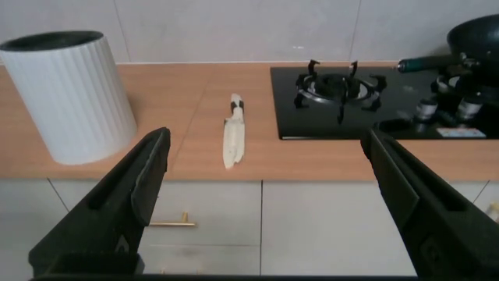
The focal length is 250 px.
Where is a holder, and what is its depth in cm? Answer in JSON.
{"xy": [70, 93], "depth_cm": 38.1}
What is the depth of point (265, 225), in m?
0.548
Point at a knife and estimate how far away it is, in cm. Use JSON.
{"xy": [233, 140], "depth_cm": 49.1}
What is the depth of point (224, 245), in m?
0.599
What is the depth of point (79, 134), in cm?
41.6
